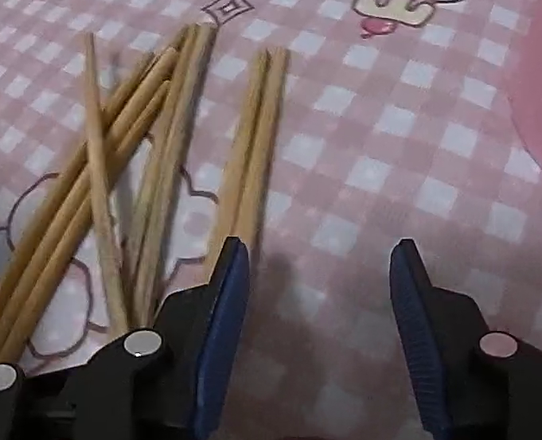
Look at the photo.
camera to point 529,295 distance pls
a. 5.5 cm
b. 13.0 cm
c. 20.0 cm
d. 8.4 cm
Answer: b.
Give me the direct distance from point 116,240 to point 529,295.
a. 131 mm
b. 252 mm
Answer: a.
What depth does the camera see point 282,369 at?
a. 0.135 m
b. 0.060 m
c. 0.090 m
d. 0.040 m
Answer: a.
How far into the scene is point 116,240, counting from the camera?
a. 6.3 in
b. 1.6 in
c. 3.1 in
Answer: a.
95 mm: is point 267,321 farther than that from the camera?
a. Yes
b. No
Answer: a.
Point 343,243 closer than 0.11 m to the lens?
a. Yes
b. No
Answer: b.
